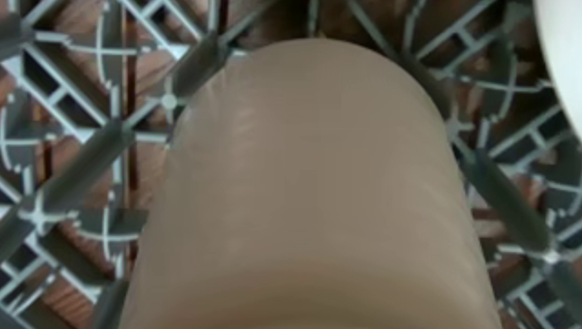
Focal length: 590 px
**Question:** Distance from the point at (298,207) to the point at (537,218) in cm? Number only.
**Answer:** 12.4

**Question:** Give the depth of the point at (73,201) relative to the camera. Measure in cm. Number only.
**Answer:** 17.9

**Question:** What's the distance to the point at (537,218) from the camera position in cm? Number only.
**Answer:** 18.1

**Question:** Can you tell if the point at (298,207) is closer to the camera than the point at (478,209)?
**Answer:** Yes

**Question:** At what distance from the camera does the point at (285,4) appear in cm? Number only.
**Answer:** 22.3

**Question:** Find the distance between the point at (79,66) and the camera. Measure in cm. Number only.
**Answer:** 23.4

